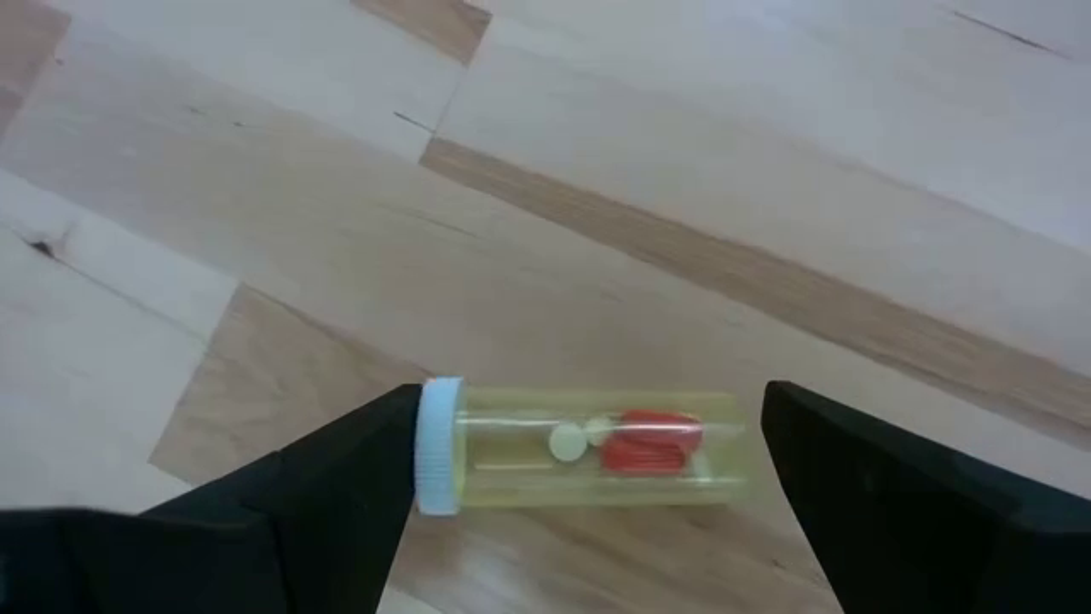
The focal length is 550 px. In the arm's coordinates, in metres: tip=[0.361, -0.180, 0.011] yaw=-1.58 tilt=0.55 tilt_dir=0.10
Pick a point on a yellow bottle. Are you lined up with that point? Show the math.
Yellow bottle: pixel (580, 451)
Going straight down, the gripper lands at: (600, 409)
Error right in the image ≈ -0.004 m
Error up in the image ≈ -0.008 m
Image right, in the arm's axes = (cos(yaw), sin(yaw)) = (cos(-1.58), sin(-1.58)) = (-0.009, -1.000)
Image up, in the arm's axes = (-sin(yaw), cos(yaw)) = (1.000, -0.009)
Move = error right * image right + error up * image up = -0.004 * (-0.009, -1.000) + (-0.008) * (1.000, -0.009) = (-0.008, 0.004) m
Goal = tip + move = (0.361, -0.180) + (-0.008, 0.004) = (0.353, -0.176) m
Length of the move = sqrt((-0.008)^2 + 0.004^2) = 0.009 m
Lined up (within 0.02 m)? 0.009 < 0.02, so yes
